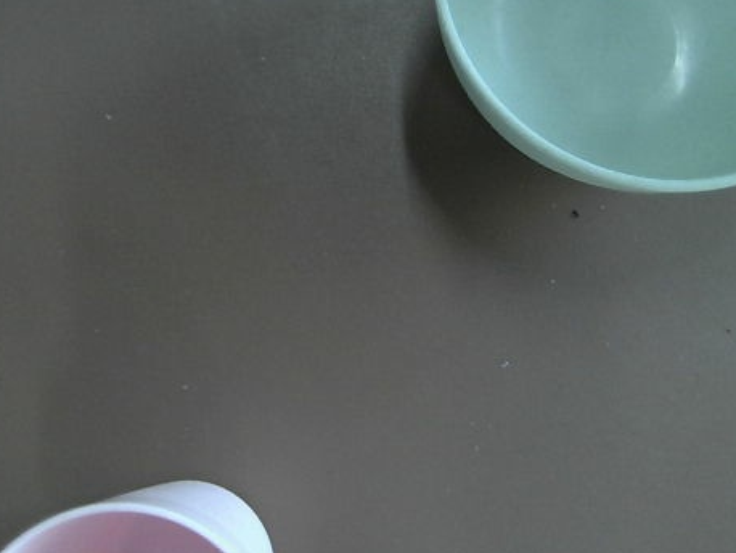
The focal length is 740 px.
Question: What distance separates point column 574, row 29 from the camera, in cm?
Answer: Depth: 26.1 cm.

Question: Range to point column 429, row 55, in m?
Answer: About 0.267 m.

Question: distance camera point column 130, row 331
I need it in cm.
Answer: Approximately 25.5 cm.

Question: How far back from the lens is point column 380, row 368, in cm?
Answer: Depth: 25.7 cm.

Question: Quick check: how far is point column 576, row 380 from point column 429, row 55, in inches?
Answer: Close to 4.9 in.

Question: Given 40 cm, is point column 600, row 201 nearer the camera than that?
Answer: Yes.

